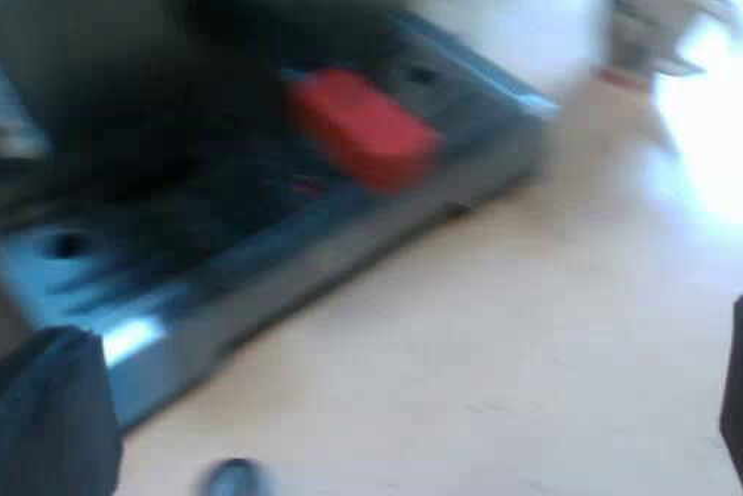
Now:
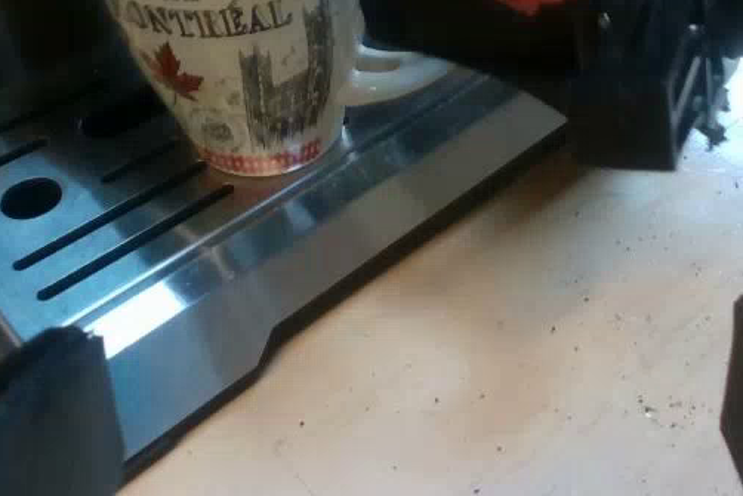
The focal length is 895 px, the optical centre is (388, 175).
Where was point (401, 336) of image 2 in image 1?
[309, 358]
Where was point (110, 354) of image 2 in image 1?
[107, 353]
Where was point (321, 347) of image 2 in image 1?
[252, 362]
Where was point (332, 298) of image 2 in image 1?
[262, 327]
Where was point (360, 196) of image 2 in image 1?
[288, 259]
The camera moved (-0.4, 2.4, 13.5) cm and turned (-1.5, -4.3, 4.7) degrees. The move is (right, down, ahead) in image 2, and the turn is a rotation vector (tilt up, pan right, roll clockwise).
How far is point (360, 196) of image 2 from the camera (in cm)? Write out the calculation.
Same point in image 1: (288, 259)
Lens distortion: small
Corrected for the turn = (288, 259) rotated by (1.5, 4.3, -4.7) degrees = (362, 240)
Disparity in y = 240 - 196 = 44 px
Pixels from centre = 240 - 175 = 65 px
Depth = (focal length * move down - pixels from centre * move ahead) / disparity = (895 * 2.4 - 65 * 13.5) / 44 = (2148 - 877.5) / 44 = 1270.5 / 44 = 28.9 cm
